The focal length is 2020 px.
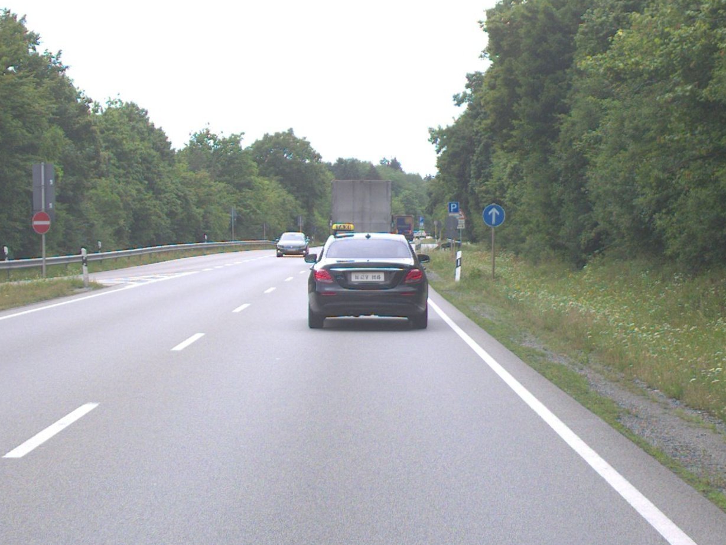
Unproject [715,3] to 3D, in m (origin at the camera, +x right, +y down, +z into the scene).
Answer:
(5.95, -4.51, 34.07)

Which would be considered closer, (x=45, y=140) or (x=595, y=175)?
(x=595, y=175)

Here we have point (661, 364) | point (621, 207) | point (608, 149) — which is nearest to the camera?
point (661, 364)

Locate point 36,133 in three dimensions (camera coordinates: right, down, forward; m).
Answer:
(-12.51, -5.30, 77.60)

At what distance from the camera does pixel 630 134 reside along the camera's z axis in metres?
45.9

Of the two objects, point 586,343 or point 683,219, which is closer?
point 586,343

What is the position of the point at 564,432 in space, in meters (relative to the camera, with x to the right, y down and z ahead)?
(1.53, 1.21, 15.36)

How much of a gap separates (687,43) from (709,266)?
738cm

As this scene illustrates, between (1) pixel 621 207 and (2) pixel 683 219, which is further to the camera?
(1) pixel 621 207

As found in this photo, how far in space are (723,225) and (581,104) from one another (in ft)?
78.1

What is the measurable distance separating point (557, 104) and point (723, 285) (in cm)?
2354

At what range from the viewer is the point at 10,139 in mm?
76962

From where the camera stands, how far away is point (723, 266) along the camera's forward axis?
129 ft

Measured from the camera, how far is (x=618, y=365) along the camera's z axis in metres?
23.9

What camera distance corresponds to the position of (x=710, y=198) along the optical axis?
121ft

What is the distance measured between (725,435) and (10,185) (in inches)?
2525

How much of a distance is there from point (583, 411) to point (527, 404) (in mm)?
887

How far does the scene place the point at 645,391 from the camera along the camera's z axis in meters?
20.2

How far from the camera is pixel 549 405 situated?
58.2ft

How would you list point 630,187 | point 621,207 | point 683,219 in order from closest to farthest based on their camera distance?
1. point 683,219
2. point 630,187
3. point 621,207

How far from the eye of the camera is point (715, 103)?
33.2 metres

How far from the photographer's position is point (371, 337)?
2876 centimetres

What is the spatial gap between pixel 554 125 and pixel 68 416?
148 ft
